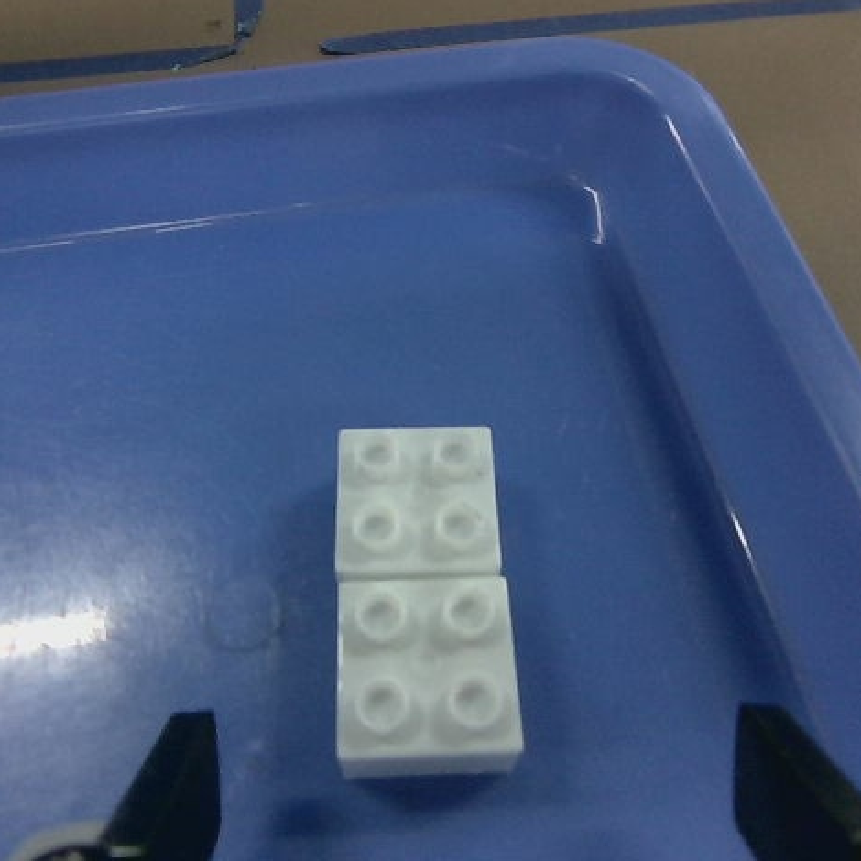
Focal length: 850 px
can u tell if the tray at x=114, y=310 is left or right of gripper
Left
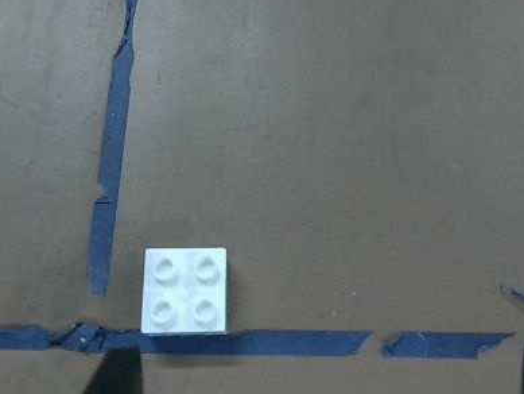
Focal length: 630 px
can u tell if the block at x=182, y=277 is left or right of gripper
Left
